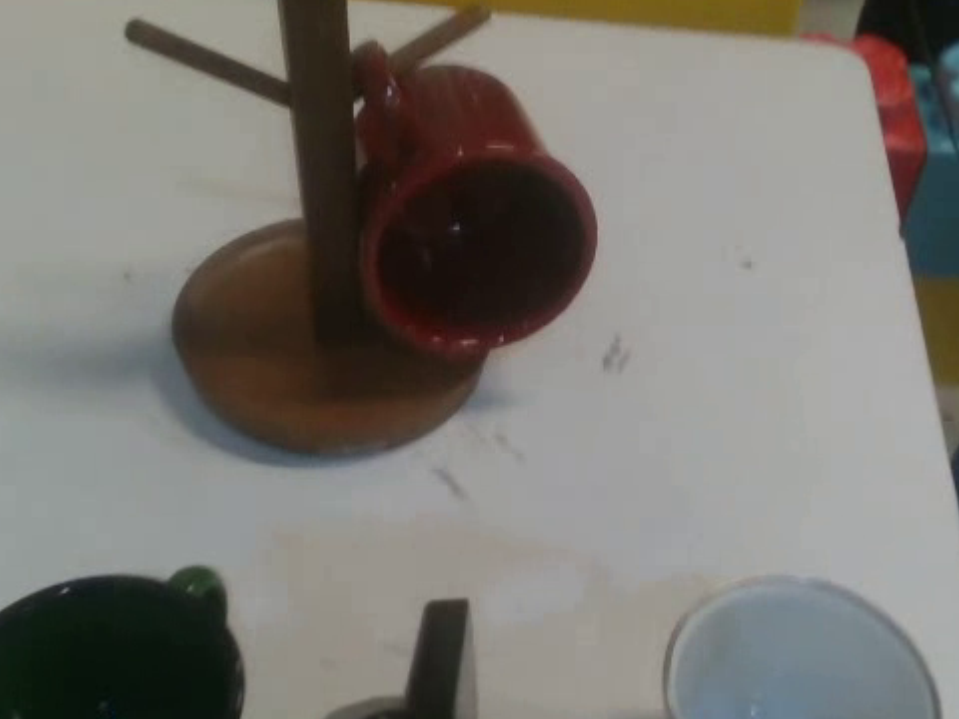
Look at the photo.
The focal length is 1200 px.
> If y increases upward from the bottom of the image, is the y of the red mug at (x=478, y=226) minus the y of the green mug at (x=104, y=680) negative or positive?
positive
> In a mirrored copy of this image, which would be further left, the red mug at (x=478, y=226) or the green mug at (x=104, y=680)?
the red mug
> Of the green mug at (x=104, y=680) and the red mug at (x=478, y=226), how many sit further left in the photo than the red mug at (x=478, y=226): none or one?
one
